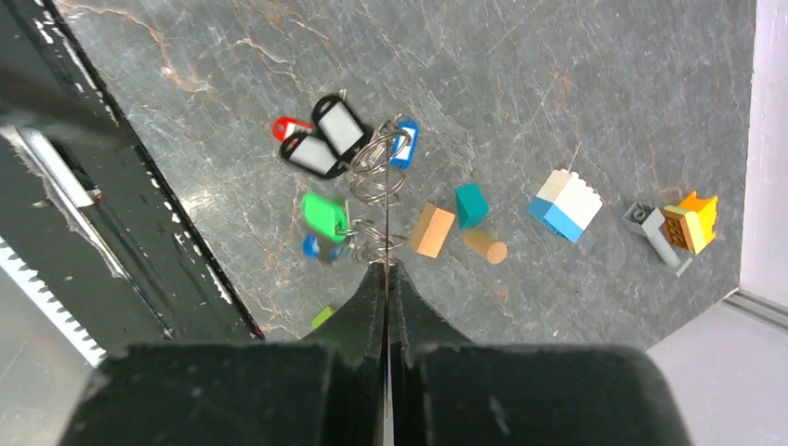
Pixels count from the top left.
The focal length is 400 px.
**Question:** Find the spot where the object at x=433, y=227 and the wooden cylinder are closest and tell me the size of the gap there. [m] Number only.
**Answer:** 0.038

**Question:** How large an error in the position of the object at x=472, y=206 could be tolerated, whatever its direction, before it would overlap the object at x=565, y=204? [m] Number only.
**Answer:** 0.065

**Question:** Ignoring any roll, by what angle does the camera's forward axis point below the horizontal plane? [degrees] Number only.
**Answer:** 62

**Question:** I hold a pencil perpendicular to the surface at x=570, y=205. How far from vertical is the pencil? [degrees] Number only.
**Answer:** 3

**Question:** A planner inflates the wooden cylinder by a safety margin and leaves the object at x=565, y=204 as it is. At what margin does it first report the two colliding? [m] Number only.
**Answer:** 0.062

